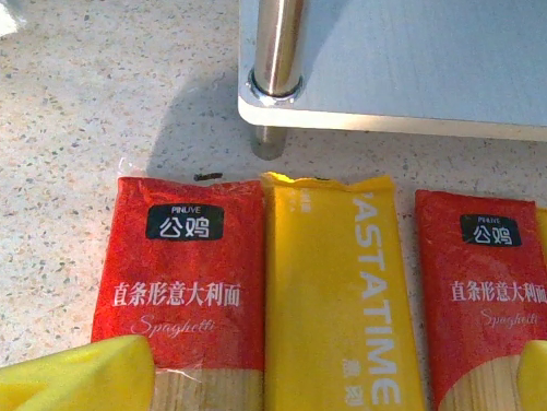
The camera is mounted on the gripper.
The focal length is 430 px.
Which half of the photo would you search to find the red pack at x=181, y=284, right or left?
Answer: left
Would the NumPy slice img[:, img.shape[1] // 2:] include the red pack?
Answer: no
